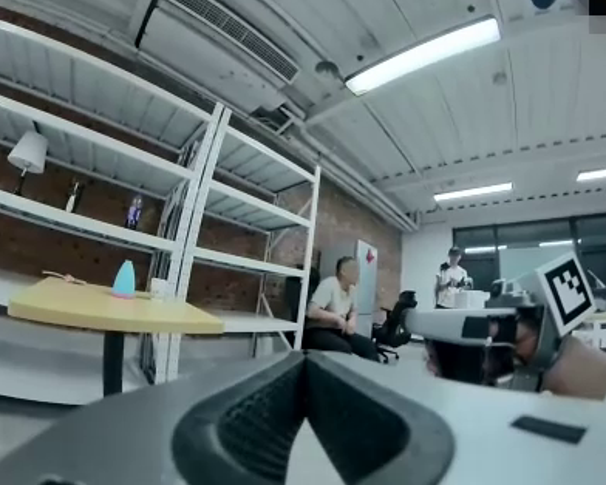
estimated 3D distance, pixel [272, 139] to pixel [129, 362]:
2.57m
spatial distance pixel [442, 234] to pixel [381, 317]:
2.41m
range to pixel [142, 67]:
1.53m
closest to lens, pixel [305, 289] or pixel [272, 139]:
pixel [305, 289]
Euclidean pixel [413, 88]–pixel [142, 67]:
2.57m
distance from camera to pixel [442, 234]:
4.76m
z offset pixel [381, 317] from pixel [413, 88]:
2.17m
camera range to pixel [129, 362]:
1.30m
